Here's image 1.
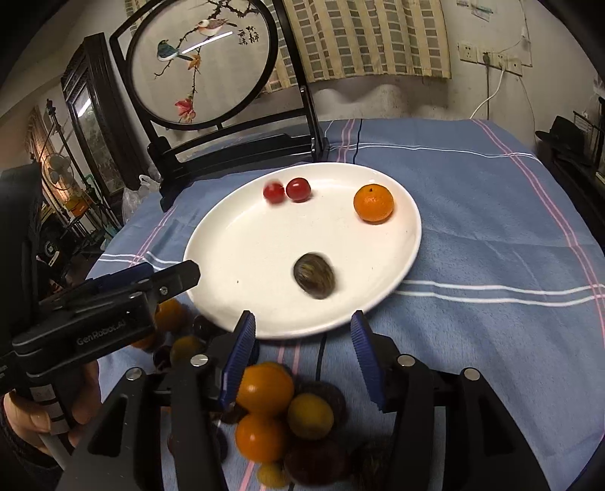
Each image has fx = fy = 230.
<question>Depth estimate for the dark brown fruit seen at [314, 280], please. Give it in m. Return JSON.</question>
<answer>{"value_m": 0.181}</answer>
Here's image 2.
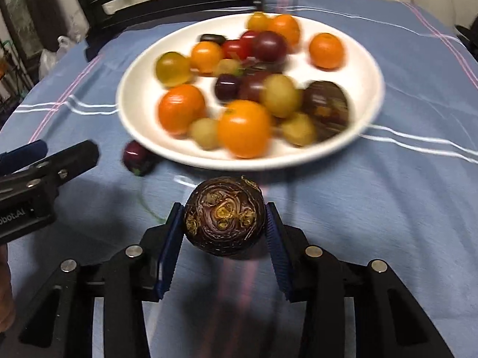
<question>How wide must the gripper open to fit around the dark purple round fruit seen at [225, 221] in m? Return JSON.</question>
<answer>{"value_m": 0.041}</answer>
